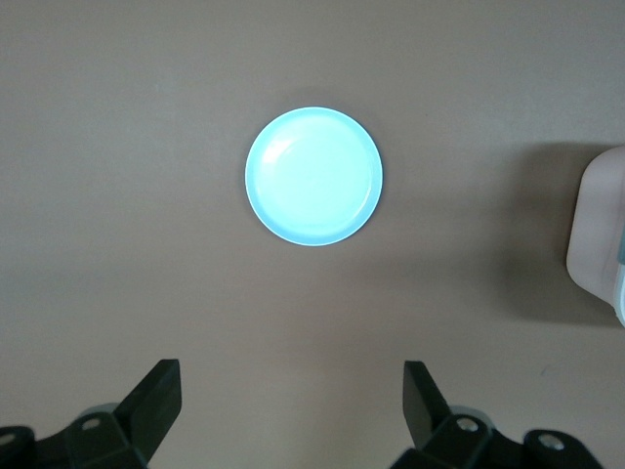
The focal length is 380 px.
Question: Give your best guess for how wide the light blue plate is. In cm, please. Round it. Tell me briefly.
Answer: Something like 19cm.

